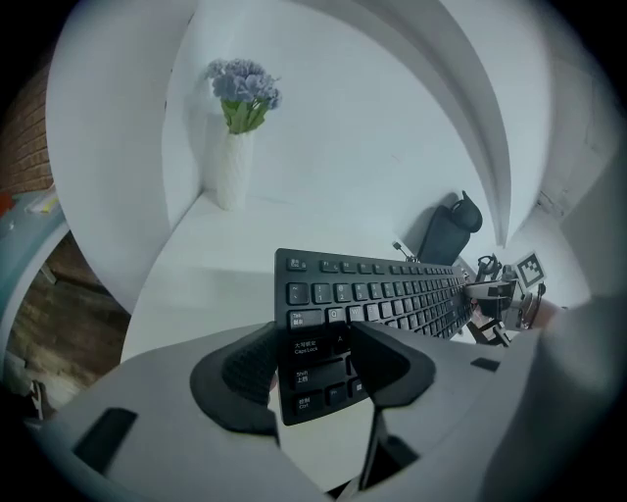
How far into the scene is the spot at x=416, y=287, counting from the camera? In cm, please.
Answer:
14.6
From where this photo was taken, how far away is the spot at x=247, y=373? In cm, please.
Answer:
6.5
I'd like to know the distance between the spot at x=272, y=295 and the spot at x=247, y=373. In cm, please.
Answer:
14.8
